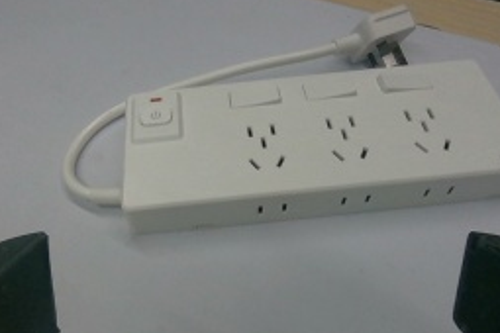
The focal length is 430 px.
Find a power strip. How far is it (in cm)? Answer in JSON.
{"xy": [328, 151], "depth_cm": 22.6}
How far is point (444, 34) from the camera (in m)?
0.308
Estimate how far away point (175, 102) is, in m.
0.251
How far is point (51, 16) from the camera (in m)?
0.358
